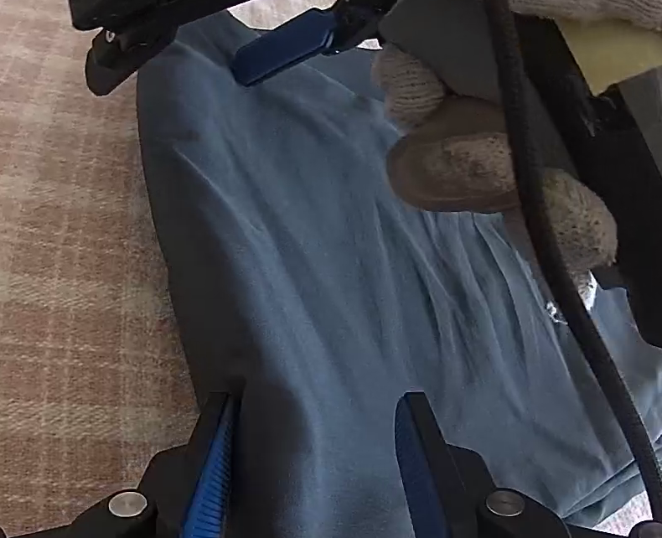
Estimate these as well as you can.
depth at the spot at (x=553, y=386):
21 cm
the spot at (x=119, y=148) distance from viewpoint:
18 cm
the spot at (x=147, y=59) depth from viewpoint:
15 cm
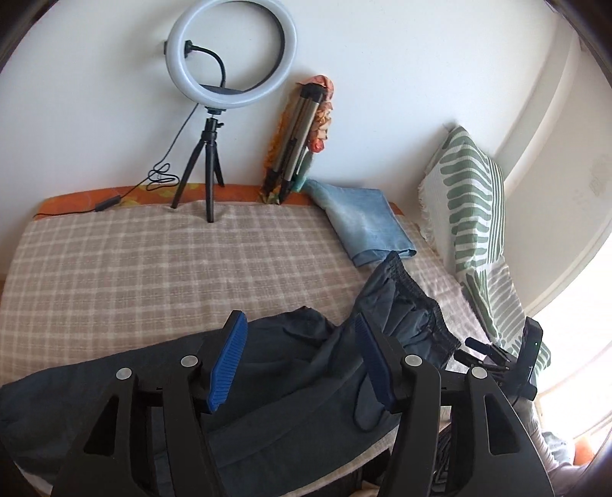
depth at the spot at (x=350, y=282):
48 cm
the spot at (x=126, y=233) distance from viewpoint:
36 cm
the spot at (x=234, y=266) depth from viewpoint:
40 cm
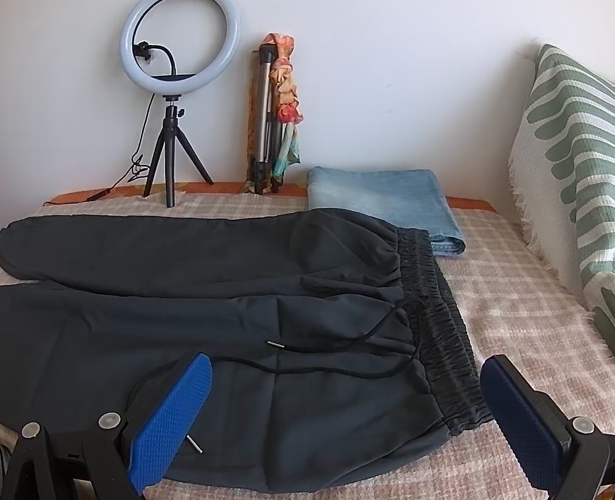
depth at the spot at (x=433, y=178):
61 cm
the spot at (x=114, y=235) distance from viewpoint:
50 cm
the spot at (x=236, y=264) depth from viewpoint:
43 cm
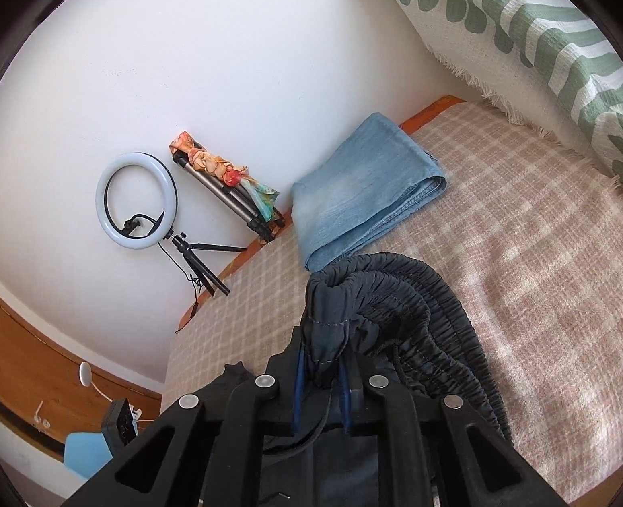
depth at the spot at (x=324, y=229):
35 cm
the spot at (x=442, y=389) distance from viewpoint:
12 cm
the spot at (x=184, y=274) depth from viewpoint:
75 cm
